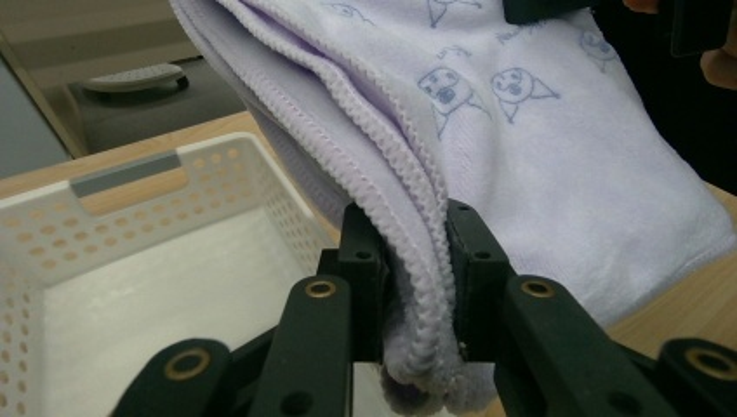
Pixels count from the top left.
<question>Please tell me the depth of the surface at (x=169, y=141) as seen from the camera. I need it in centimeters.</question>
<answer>It's 46.9 centimeters away.</answer>
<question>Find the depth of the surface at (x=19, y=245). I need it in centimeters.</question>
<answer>28.6 centimeters or so.</answer>
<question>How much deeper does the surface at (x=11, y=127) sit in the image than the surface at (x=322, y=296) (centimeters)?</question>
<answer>That's about 103.8 centimeters.</answer>
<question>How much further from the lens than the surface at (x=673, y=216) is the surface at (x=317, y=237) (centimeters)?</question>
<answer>Roughly 12.8 centimeters.</answer>
